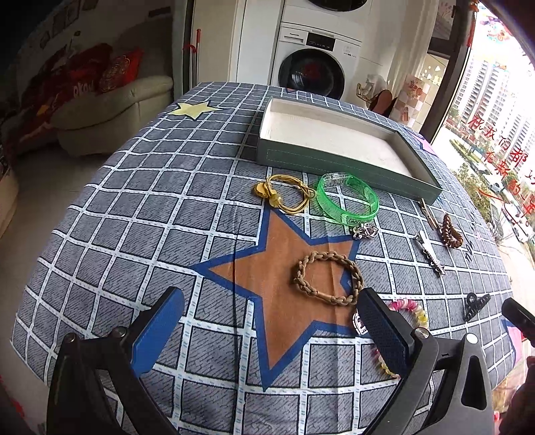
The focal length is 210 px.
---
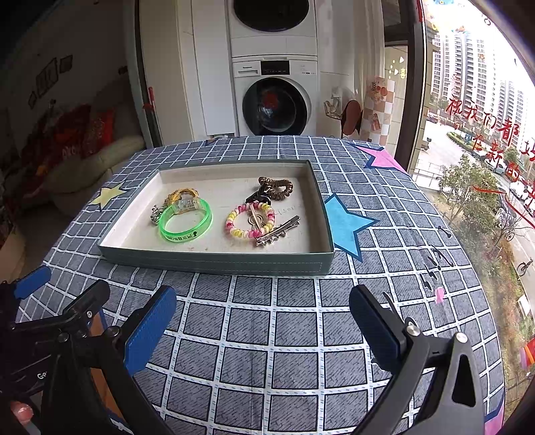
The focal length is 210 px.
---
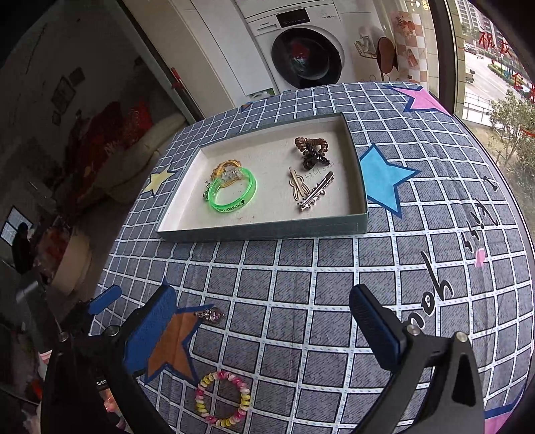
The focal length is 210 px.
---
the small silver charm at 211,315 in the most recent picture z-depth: 0.211 metres
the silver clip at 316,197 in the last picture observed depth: 0.243 metres
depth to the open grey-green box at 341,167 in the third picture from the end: 0.235 metres
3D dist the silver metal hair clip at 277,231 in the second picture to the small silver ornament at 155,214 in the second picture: 0.182 metres
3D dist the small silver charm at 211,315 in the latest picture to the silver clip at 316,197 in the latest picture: 0.185 metres
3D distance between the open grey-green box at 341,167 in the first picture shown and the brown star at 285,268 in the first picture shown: 0.149 metres
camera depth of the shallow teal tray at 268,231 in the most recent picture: 0.226 metres
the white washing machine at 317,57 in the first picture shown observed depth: 0.990 metres
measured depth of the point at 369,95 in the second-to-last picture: 0.816 metres
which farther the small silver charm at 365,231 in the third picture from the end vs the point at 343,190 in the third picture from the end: the point at 343,190 in the third picture from the end
